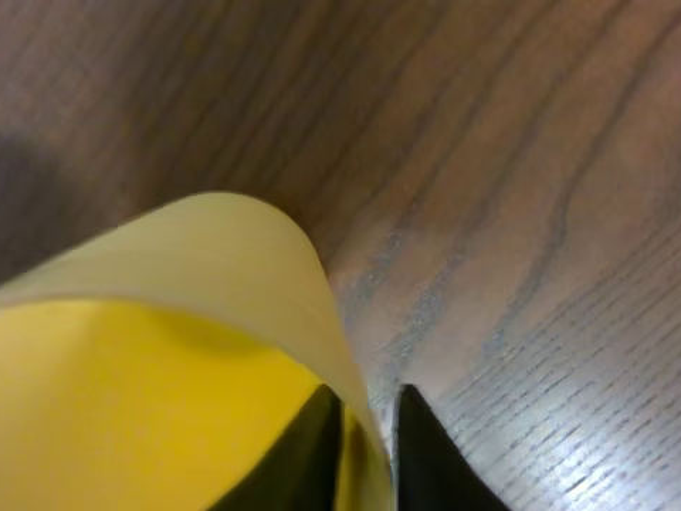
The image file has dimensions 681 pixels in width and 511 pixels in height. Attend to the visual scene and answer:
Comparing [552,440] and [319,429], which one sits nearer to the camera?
[319,429]

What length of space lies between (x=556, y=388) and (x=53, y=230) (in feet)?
0.569

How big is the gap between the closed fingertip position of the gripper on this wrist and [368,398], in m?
0.059

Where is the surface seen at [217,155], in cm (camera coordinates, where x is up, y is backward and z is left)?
(3.1, -14.5, 3.8)

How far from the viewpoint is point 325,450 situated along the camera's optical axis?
78 millimetres

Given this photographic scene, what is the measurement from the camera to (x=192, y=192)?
149 millimetres

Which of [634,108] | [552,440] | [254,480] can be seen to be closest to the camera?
[254,480]

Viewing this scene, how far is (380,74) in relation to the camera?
0.134 metres

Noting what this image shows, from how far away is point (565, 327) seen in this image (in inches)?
5.45

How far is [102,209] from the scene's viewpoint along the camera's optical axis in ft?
0.507

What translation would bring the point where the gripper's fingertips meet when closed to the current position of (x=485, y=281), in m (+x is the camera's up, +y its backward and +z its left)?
(0.026, -0.045, -0.040)

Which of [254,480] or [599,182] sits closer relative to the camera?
[254,480]

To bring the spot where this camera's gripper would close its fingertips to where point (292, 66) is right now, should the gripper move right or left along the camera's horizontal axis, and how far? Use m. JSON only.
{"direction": "left", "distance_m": 0.019}

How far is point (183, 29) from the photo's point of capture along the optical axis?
5.51 inches

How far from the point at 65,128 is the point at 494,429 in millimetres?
170

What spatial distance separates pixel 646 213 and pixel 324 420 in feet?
0.367

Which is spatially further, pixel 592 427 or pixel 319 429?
pixel 592 427

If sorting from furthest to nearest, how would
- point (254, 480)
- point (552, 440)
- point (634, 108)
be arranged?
point (552, 440)
point (634, 108)
point (254, 480)

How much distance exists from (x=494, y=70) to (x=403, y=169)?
3.8 cm

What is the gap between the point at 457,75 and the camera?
130 millimetres

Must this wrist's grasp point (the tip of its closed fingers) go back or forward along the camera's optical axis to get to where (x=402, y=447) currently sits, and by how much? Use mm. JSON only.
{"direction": "back", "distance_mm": 25}

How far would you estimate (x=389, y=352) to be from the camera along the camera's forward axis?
149 millimetres

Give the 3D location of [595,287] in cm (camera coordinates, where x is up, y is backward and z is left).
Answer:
(-1.0, -13.5, -7.7)

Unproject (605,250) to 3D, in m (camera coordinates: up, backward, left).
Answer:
(0.001, -0.133, -0.079)

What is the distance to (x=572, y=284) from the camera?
0.136 metres

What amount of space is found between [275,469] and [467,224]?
96 millimetres

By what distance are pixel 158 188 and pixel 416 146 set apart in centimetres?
8.3
